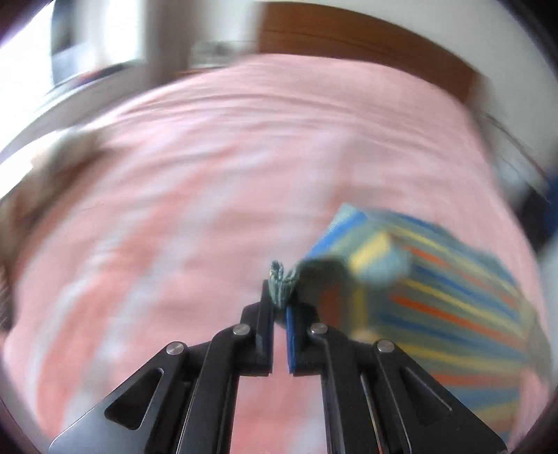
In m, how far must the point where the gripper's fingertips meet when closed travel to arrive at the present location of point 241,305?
0.076

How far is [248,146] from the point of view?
0.362 meters

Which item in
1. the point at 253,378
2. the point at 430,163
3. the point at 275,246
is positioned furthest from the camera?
the point at 430,163

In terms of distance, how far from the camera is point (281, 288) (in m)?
0.103

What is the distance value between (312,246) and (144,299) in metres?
0.191

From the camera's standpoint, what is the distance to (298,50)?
43.91 inches

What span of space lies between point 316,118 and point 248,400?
23.07 inches

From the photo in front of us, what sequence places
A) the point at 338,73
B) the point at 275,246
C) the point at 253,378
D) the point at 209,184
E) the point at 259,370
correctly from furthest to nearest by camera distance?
the point at 338,73
the point at 209,184
the point at 275,246
the point at 253,378
the point at 259,370

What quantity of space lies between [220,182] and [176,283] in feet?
0.514

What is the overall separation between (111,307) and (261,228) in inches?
7.55

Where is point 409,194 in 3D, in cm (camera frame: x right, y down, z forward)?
(24.9, -5.9, 34.1)

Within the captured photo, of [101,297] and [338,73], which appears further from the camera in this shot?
[338,73]

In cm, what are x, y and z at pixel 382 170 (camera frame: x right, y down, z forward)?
(21.2, -11.2, 38.0)

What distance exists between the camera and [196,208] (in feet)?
0.833

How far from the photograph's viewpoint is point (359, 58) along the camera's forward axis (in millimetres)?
1011

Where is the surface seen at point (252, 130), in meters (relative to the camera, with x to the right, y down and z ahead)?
(-0.052, -0.199, 0.408)

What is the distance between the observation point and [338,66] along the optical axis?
101.5 centimetres

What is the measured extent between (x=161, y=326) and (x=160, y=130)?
398mm

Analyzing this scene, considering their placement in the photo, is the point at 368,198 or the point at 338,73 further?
the point at 338,73

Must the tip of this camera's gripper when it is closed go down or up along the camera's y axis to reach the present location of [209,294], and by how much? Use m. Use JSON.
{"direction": "down", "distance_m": 0.030}

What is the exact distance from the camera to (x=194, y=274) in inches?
7.88

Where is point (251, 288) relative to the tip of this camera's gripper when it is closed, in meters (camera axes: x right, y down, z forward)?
(-0.025, 0.025, 0.069)

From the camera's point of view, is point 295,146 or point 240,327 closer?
point 240,327

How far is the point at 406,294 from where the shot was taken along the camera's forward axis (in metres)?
0.197

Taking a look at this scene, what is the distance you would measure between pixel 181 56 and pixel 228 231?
201.6cm

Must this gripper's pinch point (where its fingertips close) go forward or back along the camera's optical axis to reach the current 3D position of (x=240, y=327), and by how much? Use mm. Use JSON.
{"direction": "back", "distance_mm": 56}

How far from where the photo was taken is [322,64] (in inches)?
41.44
